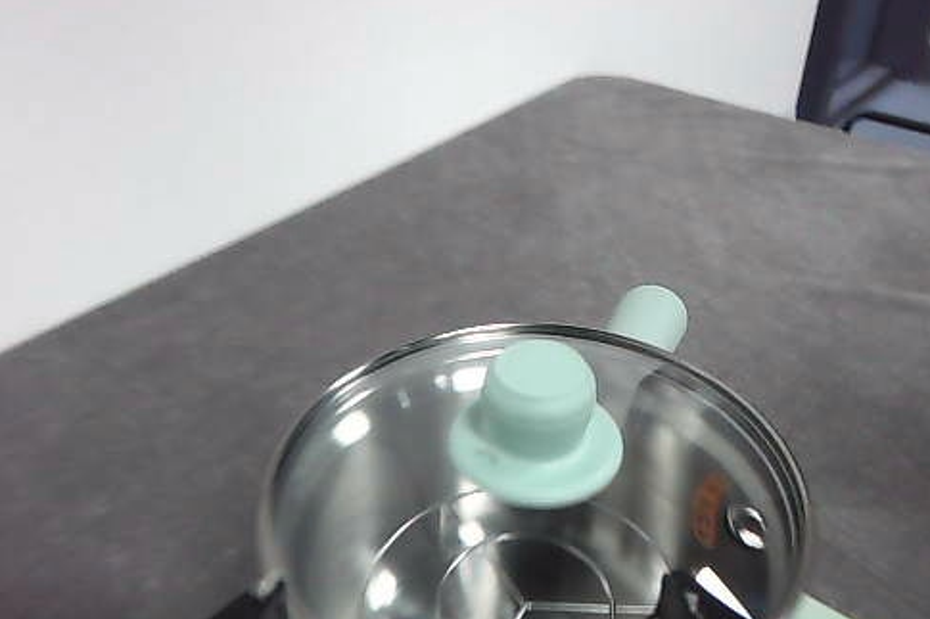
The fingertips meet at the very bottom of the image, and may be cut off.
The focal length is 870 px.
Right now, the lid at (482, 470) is 11.6 centimetres from the gripper tips.
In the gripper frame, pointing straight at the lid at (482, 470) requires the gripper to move down.
